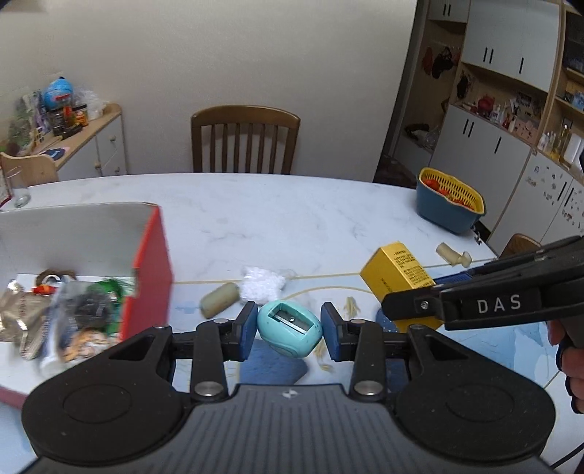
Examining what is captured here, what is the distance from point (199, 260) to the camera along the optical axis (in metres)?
0.36

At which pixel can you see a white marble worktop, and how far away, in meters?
[292,215], 0.475 meters

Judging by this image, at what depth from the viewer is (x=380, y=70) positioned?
1059 mm

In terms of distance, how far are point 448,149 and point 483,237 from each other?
2.900 ft

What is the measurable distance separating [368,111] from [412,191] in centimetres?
75.6

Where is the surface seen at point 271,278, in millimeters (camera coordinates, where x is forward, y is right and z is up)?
(332, -21, -43)

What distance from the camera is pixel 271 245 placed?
404mm

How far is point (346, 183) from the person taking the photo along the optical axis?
61.0 cm

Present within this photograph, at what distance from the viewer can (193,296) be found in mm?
311

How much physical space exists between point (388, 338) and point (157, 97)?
1.21 meters

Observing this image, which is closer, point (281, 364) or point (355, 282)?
point (281, 364)

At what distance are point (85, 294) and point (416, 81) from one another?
3347mm

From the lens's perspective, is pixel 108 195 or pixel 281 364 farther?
pixel 108 195

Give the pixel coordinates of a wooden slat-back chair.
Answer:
[245, 140]

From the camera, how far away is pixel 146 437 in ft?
0.13

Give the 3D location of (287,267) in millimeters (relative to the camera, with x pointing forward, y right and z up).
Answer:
(373, -2, -34)

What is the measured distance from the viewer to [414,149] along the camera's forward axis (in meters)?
2.62

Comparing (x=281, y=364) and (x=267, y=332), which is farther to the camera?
(x=281, y=364)

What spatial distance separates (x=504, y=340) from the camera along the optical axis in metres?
0.30
